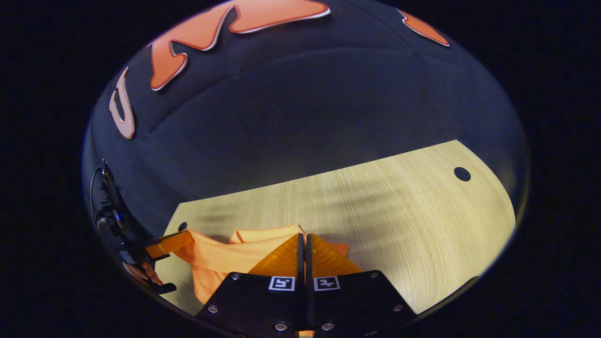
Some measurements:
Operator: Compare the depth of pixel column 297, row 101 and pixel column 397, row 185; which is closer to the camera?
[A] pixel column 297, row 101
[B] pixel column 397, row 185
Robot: [A]
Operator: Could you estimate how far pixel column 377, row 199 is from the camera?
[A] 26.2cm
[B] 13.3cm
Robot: [A]
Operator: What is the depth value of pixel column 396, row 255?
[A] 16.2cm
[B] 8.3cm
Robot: [A]
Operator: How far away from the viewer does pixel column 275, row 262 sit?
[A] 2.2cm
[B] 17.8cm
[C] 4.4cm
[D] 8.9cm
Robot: [D]
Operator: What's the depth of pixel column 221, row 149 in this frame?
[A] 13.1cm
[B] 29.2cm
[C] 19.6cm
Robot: [B]
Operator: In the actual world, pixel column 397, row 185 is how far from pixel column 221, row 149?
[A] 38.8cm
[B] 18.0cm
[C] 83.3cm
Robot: [A]
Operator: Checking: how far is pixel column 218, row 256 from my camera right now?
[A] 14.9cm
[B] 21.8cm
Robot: [B]
